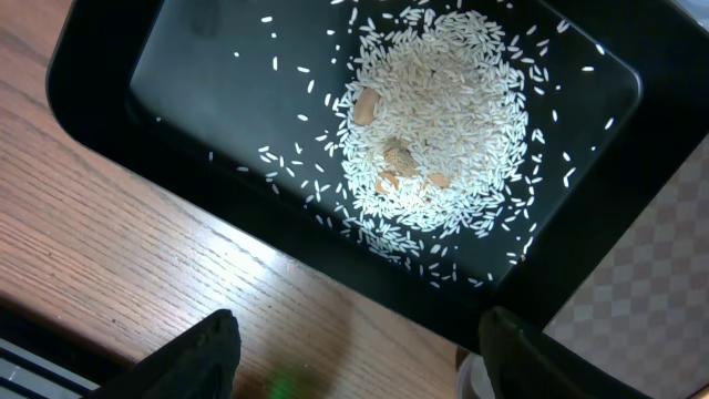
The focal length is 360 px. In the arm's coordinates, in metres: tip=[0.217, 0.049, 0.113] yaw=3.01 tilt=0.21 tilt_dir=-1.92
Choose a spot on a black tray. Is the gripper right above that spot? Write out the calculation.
Black tray: at (197, 88)
Going straight down, the gripper lands at: (346, 206)
Gap right in the image ≈ -0.080 m
Gap up in the image ≈ 0.067 m
Image right, in the arm's axes = (cos(yaw), sin(yaw)) = (cos(3.01), sin(3.01)) = (-0.991, 0.131)
Image up, in the arm's axes = (-sin(yaw), cos(yaw)) = (-0.131, -0.991)
Move = gap right · image right + gap up · image up = -0.080 · (-0.991, 0.131) + 0.067 · (-0.131, -0.991) = (0.071, -0.077) m
Goal = tip + move = (0.217, 0.049) + (0.071, -0.077) = (0.288, -0.028) m
Length of the move = √(0.071² + (-0.077)²) = 0.105 m
Lined up (within 0.02 m)? 0.105 ≥ 0.02, so no
